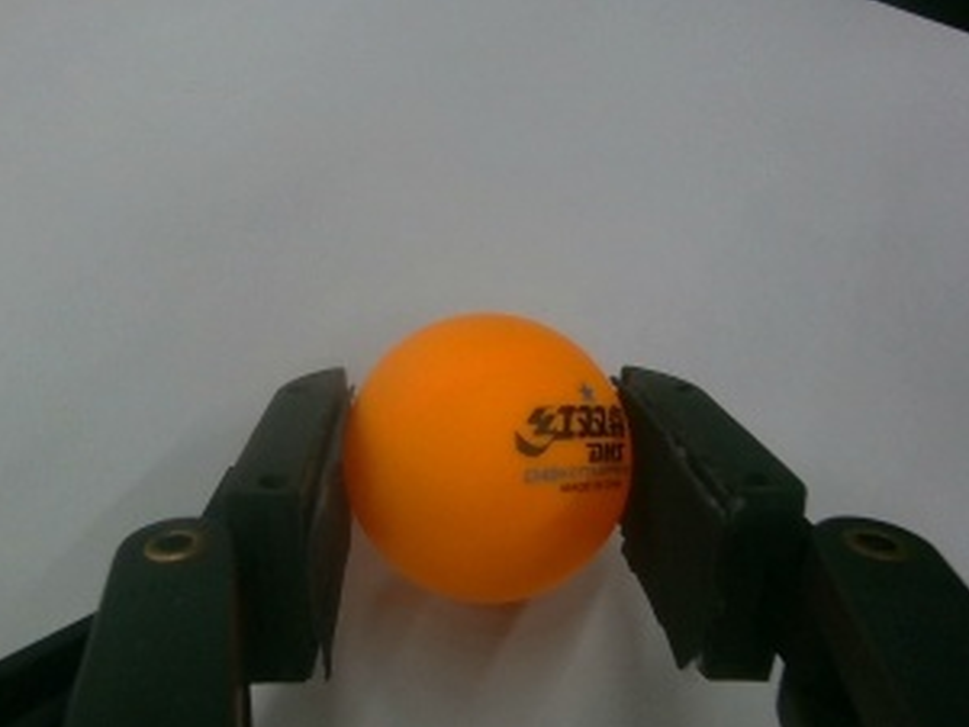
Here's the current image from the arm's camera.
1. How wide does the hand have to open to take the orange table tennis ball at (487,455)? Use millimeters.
~32 millimeters
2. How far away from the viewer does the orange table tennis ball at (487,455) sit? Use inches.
~2.8 inches
